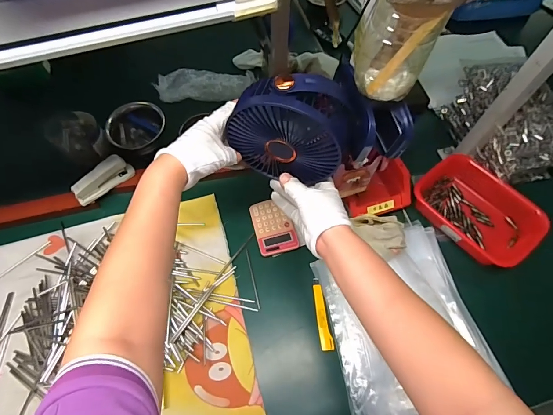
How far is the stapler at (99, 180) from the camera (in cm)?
70.0
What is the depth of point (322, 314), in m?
0.594
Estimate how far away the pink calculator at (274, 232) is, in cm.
67.1
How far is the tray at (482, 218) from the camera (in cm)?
65.2
